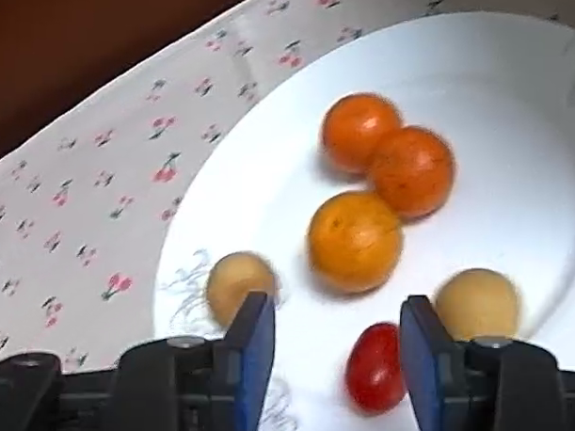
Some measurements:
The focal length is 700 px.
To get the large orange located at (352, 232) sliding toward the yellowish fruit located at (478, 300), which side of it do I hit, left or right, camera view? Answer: left
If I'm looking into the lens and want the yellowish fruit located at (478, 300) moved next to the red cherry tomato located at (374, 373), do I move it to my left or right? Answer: right
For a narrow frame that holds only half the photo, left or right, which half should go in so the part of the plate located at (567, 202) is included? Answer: right
